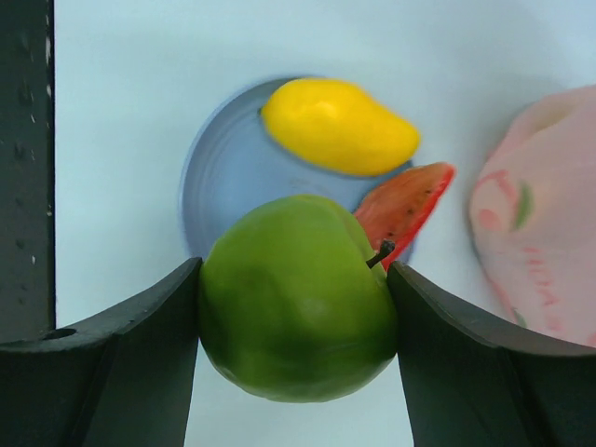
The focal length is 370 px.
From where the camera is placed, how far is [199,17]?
0.271 m

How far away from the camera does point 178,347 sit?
10.9 cm

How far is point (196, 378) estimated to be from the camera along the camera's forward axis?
268 mm

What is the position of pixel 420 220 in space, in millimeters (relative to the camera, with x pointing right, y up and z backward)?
(85, 0, -257)

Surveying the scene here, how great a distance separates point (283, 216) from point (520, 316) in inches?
12.70

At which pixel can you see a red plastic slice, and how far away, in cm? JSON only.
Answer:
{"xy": [403, 207], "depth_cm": 26.9}

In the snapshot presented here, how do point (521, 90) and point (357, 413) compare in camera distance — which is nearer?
point (357, 413)

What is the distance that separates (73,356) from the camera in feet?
0.196

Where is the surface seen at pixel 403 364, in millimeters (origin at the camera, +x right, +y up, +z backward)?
(36, -49, -124)

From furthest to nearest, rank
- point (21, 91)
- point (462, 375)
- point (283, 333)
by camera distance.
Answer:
1. point (21, 91)
2. point (283, 333)
3. point (462, 375)

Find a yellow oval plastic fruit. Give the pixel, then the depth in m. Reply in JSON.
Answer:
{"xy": [340, 126], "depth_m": 0.249}

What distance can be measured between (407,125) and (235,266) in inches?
7.88

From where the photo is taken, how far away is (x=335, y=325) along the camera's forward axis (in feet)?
0.356

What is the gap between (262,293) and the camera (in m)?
0.111

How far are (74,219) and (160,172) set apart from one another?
6.3 centimetres

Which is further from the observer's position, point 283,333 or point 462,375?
point 283,333

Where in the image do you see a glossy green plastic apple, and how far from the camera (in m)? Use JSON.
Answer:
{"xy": [298, 312], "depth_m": 0.107}

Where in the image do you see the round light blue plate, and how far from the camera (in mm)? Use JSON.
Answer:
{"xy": [219, 176], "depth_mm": 269}

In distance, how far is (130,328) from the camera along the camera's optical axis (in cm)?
8.1

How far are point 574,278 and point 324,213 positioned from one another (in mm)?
252

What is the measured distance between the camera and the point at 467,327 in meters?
0.080
